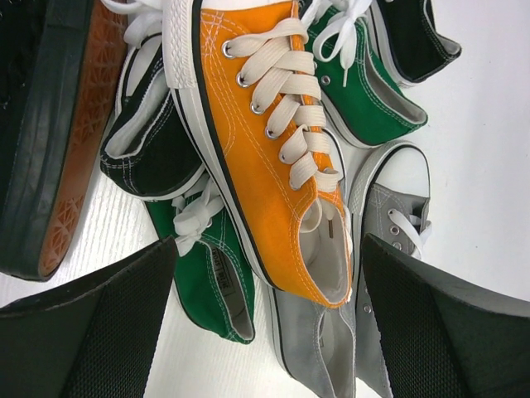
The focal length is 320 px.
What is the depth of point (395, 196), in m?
0.32
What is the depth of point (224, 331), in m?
0.24
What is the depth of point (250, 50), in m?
0.17
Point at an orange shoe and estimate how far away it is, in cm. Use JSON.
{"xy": [240, 70], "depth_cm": 17.8}
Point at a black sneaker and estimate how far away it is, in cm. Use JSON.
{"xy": [150, 157], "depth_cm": 18.4}
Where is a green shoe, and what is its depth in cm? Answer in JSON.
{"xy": [214, 282], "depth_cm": 25.7}
